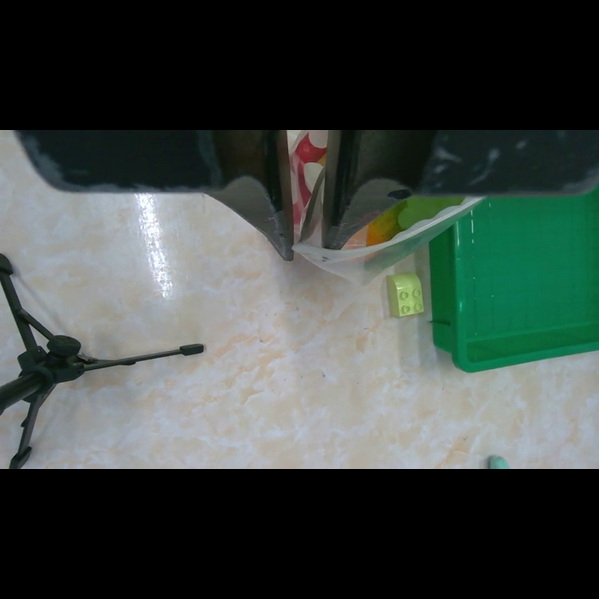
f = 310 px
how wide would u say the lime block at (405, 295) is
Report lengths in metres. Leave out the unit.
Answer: 0.039
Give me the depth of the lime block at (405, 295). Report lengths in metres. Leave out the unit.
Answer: 0.346
